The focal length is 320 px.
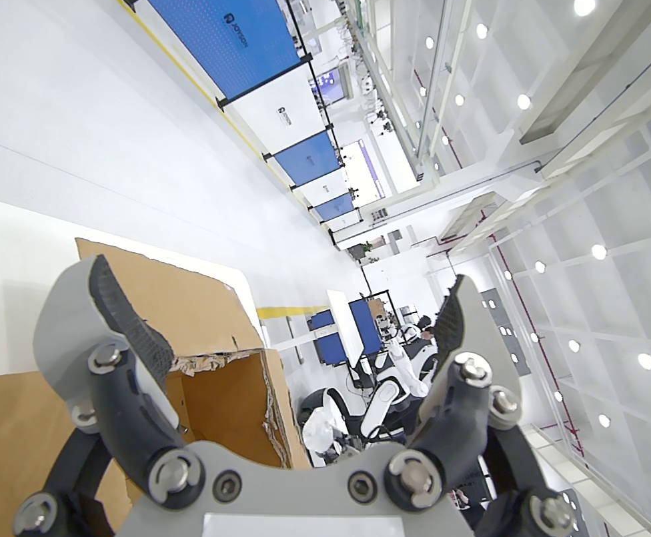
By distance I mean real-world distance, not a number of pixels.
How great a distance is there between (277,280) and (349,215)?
4472mm

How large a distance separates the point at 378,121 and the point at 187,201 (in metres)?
6.501

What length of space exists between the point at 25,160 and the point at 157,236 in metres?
0.695

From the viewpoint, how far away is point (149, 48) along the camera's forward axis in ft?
7.474

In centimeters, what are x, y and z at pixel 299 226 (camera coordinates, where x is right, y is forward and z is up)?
(-43.9, 545.8, 71.6)

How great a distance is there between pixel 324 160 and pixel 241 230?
284.3 cm

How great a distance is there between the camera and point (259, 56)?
3.038 meters

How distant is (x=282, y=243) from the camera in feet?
13.434

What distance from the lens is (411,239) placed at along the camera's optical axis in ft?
25.515

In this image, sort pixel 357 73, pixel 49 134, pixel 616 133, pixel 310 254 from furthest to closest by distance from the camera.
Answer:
pixel 357 73, pixel 310 254, pixel 616 133, pixel 49 134

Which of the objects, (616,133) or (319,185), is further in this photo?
(319,185)

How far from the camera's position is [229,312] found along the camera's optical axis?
1.455 ft

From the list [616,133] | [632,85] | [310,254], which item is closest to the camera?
[632,85]

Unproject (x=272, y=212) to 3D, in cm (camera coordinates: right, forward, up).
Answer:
(-68.2, 408.4, 72.2)

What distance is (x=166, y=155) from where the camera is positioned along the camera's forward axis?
6.652ft

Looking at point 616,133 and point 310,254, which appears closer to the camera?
point 616,133

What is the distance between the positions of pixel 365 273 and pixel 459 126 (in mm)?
3773

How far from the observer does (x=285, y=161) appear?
4.908 m

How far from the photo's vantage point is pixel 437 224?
7729mm

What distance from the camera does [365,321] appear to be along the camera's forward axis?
339.3 centimetres

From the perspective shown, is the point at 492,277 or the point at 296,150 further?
the point at 492,277

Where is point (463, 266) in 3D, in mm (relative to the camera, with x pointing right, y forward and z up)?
(3373, 8143, 51)

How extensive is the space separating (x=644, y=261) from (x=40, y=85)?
6.405m
